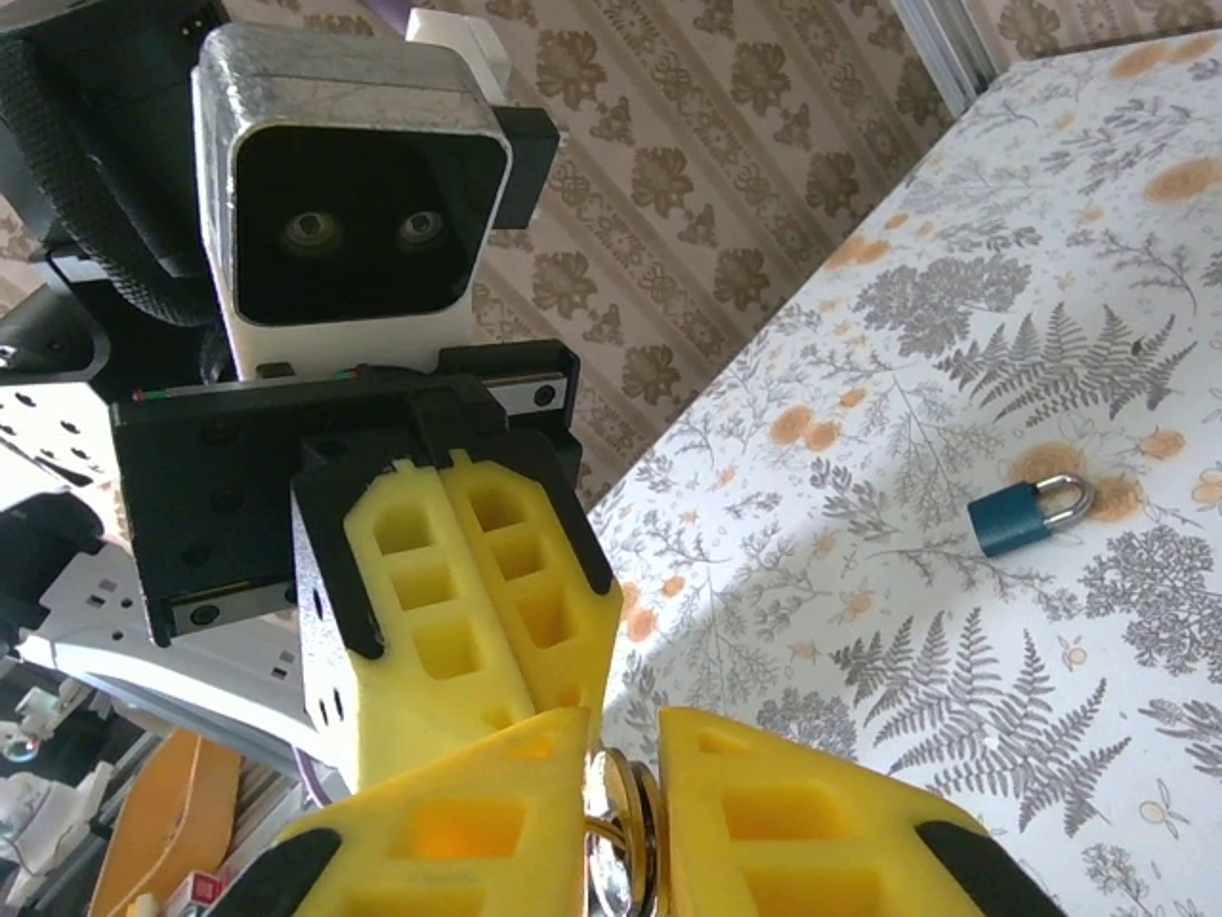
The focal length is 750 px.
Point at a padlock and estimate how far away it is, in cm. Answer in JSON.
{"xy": [1033, 512], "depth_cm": 40.0}
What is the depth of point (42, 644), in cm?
39.1
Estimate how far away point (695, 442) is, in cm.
69.3
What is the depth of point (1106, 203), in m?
0.524
